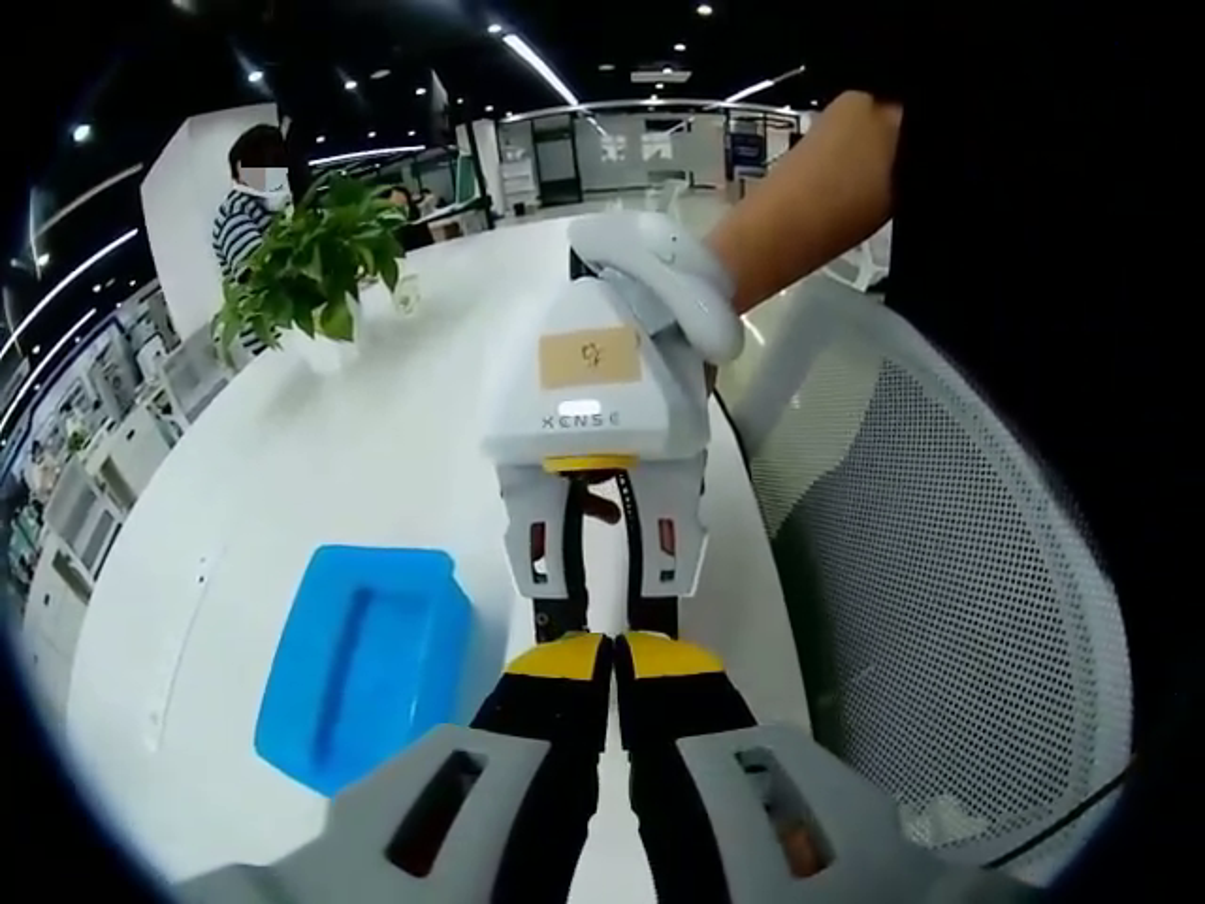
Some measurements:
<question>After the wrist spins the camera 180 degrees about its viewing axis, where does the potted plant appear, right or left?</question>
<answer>right</answer>
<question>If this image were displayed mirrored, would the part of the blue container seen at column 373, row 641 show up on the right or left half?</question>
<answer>right</answer>
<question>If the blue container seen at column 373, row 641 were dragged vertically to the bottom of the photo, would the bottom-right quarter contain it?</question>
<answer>no</answer>
